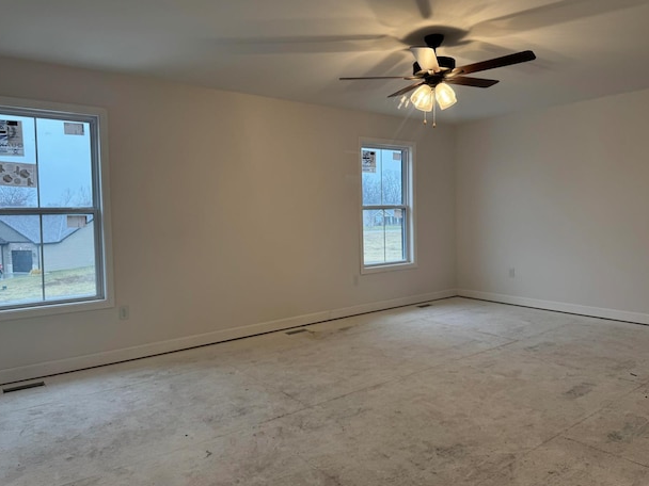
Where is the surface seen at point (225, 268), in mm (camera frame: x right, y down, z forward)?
(-992, 252, 4548)

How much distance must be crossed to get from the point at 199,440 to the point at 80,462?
0.59 meters

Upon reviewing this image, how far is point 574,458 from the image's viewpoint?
2271 mm

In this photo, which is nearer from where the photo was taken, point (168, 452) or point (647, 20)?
point (168, 452)

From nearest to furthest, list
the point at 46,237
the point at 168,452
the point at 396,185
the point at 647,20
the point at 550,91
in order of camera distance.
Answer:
1. the point at 168,452
2. the point at 647,20
3. the point at 46,237
4. the point at 550,91
5. the point at 396,185

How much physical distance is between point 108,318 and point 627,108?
5.61 m

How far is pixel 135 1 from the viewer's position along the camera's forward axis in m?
2.61

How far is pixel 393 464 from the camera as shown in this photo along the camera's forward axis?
2.27 metres

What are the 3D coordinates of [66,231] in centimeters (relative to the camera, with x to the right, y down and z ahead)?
(-215, -9, 377)

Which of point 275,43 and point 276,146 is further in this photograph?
point 276,146

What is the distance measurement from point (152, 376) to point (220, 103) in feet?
8.55

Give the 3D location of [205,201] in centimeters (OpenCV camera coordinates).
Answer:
(-116, -40, 440)

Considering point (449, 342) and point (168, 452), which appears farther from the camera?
point (449, 342)

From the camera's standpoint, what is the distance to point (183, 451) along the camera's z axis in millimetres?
2433

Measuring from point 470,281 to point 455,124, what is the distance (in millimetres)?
2273

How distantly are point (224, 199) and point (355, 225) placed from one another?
1725mm

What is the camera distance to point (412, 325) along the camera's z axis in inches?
195

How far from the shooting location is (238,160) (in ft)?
15.1

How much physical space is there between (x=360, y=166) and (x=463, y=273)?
7.71ft

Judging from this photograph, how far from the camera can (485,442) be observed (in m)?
2.45

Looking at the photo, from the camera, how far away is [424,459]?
2.30m

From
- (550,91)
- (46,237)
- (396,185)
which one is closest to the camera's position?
(46,237)

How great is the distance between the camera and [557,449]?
2.36m
